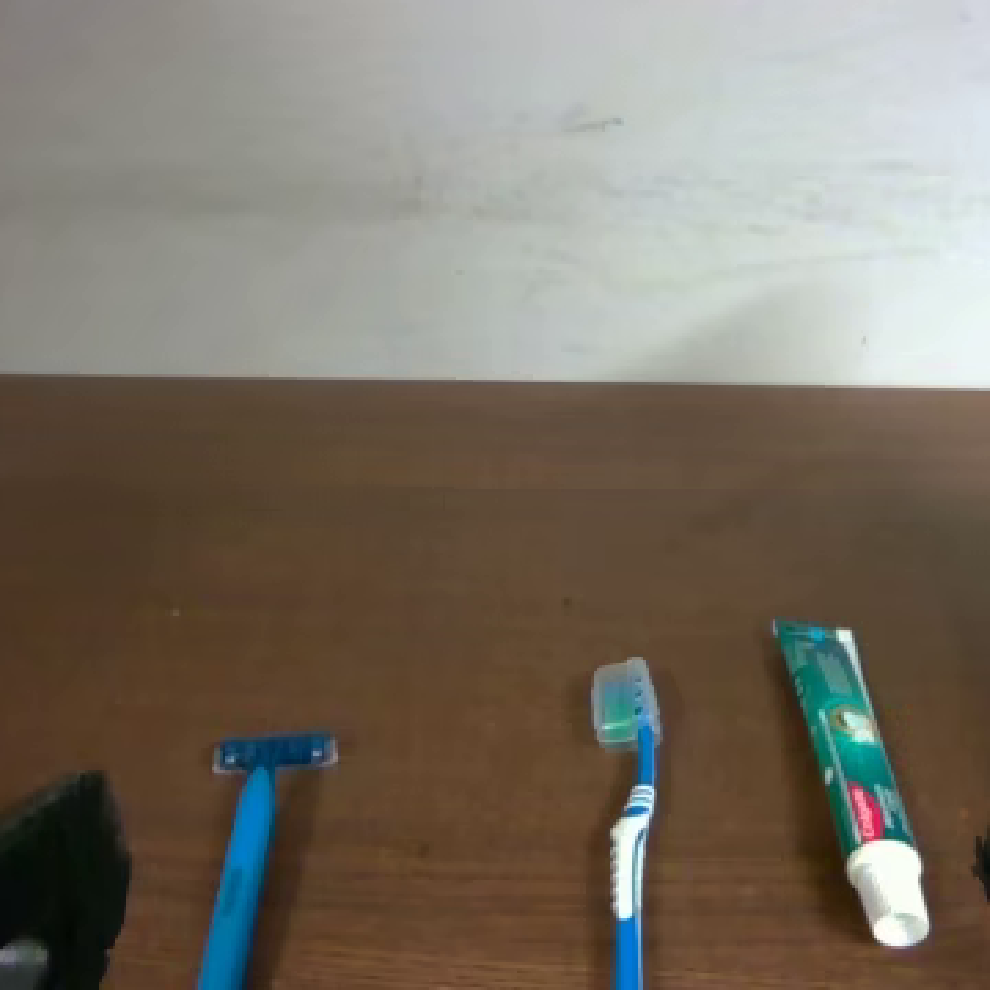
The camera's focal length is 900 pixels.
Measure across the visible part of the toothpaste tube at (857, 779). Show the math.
Physical size ~ 2.2 cm
Endpoints: (826, 789), (889, 770)
Size in the image = sqrt((889 - 826)**2 + (789 - 770)**2) = 66 px
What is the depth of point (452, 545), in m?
0.453
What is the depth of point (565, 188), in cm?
56.9
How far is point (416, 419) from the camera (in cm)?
58.3
